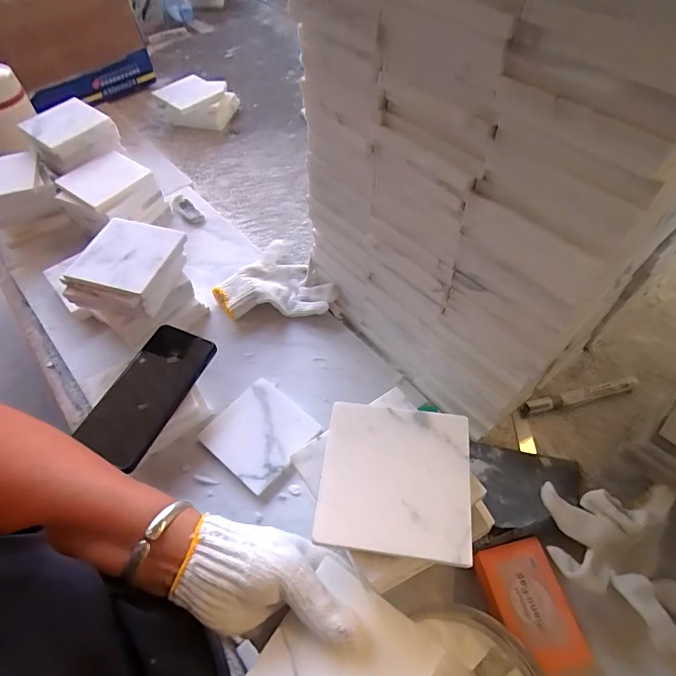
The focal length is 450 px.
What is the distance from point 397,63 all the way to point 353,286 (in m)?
0.276

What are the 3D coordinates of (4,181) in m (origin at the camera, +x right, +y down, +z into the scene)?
(-0.498, -0.234, 0.665)

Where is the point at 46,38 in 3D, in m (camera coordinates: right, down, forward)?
(-0.532, -0.545, 0.811)

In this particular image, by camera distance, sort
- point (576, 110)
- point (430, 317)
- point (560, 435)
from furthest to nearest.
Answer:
point (560, 435)
point (430, 317)
point (576, 110)

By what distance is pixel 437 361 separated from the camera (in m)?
0.495

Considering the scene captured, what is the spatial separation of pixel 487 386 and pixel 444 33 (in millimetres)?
309

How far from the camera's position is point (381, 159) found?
38.7 cm

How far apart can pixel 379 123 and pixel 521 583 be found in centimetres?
41.1

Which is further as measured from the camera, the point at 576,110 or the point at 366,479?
the point at 366,479

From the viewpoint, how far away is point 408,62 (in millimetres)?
307

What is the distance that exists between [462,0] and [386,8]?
66mm

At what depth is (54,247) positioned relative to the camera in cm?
71.4

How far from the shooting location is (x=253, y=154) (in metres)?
0.848

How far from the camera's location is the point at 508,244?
337 mm

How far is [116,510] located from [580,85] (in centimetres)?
38.4

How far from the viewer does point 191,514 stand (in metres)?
0.326

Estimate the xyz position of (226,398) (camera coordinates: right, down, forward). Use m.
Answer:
(-0.133, 0.072, 0.532)

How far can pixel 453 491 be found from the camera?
298mm

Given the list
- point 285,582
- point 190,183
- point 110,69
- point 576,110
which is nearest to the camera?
point 576,110

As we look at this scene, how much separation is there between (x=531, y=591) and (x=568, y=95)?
0.381 metres

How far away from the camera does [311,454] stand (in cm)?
32.9

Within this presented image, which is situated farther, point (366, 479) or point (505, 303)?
point (505, 303)

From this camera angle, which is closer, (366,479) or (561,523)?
(366,479)
